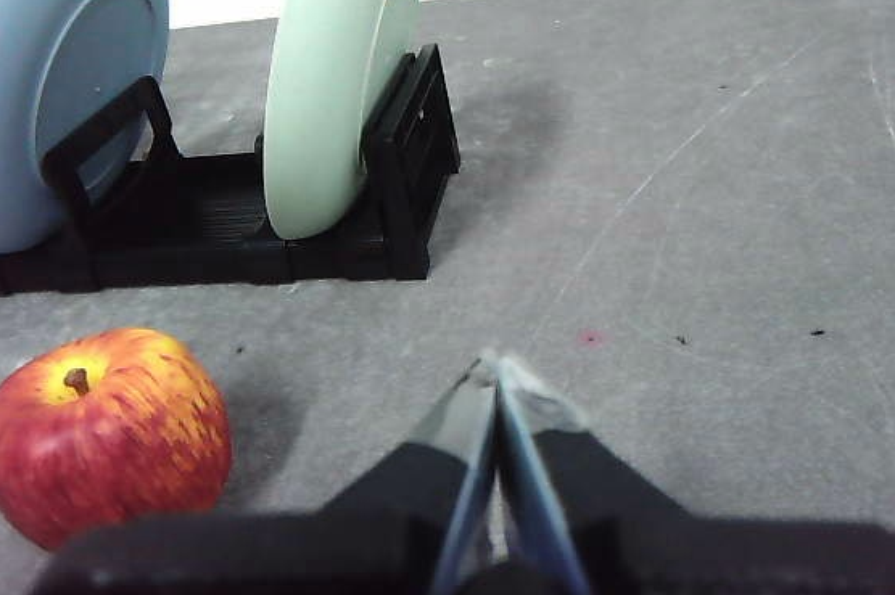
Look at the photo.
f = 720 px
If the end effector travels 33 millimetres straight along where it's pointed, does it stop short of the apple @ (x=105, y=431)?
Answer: Yes
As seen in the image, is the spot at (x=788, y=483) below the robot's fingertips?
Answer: Yes
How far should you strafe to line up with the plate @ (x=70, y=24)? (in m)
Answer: 0.194 metres to the left
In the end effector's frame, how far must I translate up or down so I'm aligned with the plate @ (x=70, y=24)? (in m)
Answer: 0.042 metres up
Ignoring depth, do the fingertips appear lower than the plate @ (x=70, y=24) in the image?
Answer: Yes
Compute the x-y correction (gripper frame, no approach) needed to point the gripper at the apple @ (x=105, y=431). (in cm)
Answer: 11.7 centimetres to the left; 6.0 centimetres down
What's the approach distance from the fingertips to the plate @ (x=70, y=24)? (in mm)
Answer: Approx. 228 millimetres
